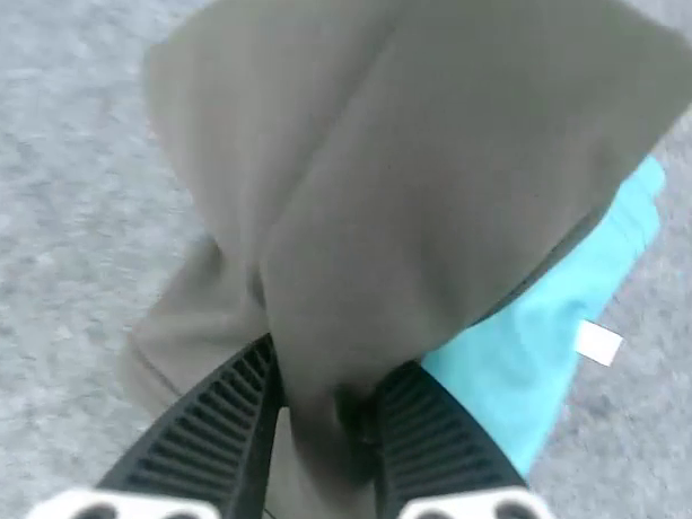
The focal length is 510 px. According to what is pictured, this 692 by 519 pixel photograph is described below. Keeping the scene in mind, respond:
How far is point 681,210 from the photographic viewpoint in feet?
0.911

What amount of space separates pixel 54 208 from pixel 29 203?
13 millimetres

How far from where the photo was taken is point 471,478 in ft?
0.276

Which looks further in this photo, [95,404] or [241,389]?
[95,404]

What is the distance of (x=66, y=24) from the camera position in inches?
10.44

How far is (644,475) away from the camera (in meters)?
0.280

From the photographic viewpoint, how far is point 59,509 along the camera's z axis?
72 mm

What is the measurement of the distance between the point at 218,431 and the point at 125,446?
208 mm

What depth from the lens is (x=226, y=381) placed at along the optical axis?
10.8 centimetres

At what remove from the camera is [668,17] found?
0.276m

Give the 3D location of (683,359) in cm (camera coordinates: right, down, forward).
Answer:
(18.8, 5.6, 27.9)

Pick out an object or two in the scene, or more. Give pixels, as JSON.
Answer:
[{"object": "teal shirt", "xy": [552, 351]}, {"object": "olive shirt", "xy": [439, 159]}, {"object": "white tag", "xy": [597, 343]}]

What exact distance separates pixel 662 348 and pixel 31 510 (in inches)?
13.76

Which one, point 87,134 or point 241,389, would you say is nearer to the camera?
point 241,389

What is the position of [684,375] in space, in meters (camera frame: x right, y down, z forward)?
(0.189, 0.064, 0.279)

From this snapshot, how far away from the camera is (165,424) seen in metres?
0.094

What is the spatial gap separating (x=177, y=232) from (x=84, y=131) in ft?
0.229
